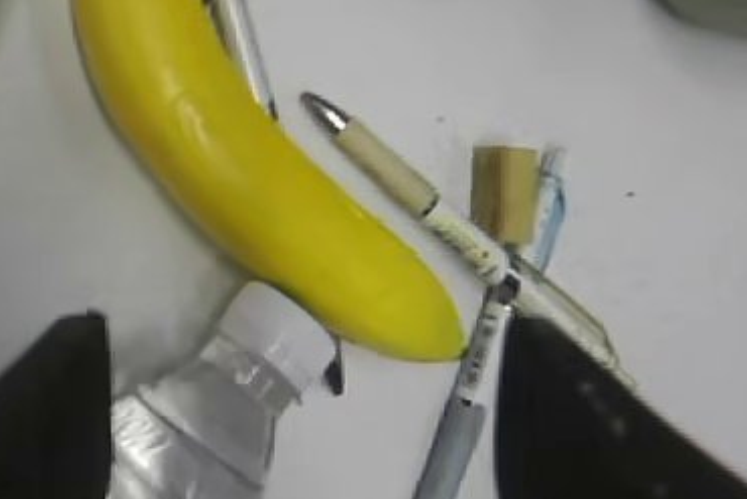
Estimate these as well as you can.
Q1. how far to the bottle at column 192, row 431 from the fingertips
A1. approx. 0.142 meters

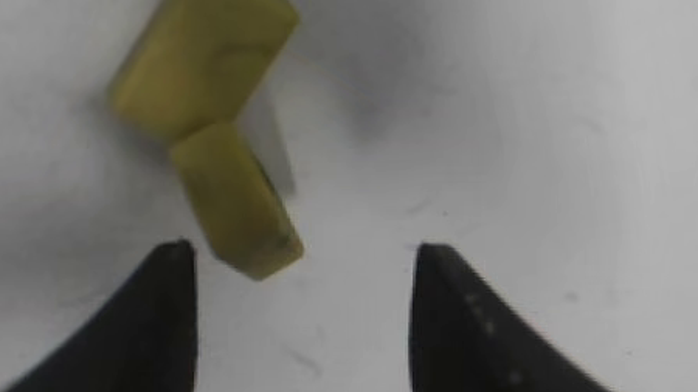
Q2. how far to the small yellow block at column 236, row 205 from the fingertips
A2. approx. 0.022 meters

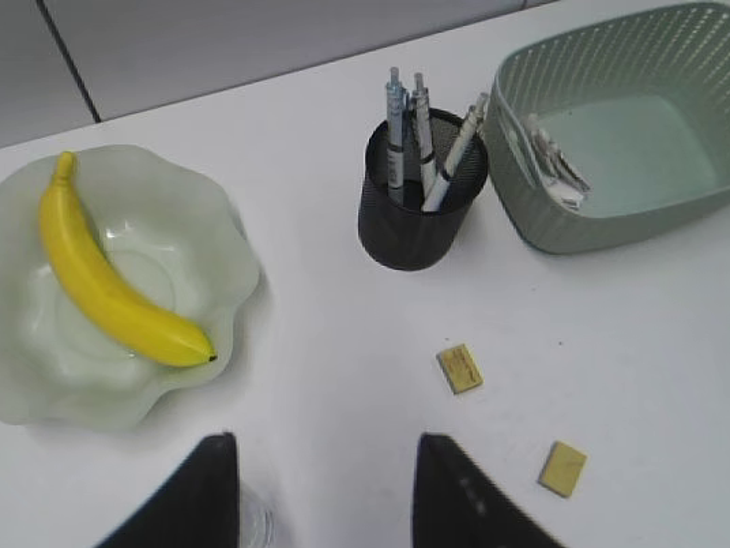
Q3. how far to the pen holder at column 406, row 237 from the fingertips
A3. approx. 0.367 meters

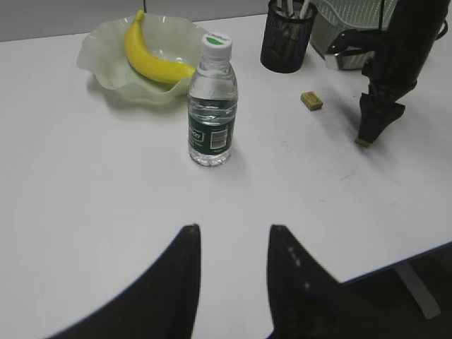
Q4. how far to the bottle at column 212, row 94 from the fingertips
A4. approx. 0.277 meters

